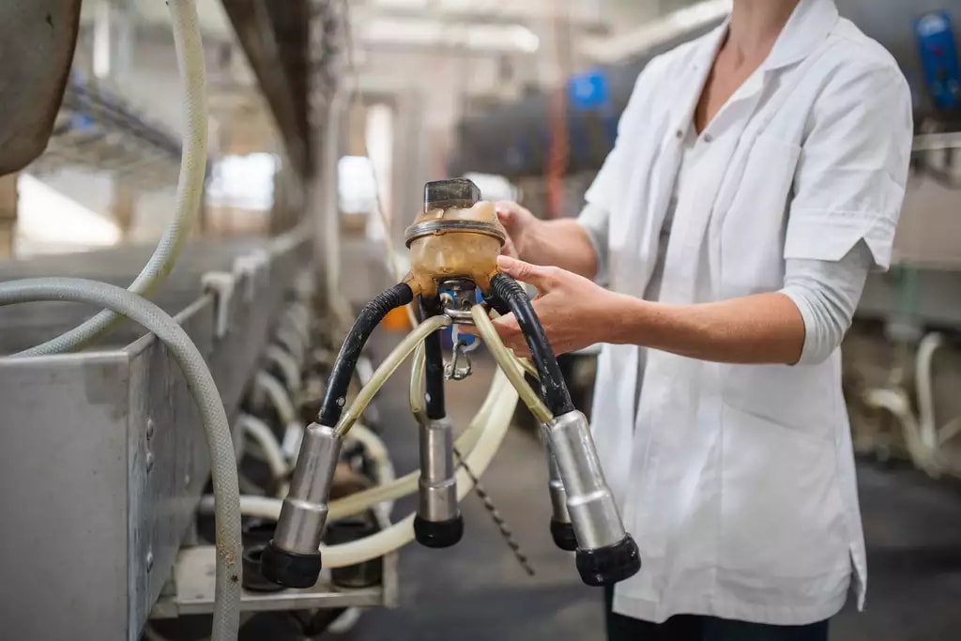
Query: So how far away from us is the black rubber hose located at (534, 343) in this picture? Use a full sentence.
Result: Along the camera's viewing axis, the black rubber hose located at (534, 343) is 939 mm out.
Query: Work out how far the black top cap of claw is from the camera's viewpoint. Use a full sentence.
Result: The estimated depth of the black top cap of claw from the camera is 1047 mm.
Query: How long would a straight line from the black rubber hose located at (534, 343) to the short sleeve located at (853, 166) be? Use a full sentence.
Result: In the real scene, the black rubber hose located at (534, 343) and the short sleeve located at (853, 166) are separated by 584 mm, point to point.
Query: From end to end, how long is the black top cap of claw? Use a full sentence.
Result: The estimate for the length of the black top cap of claw is 53 mm.
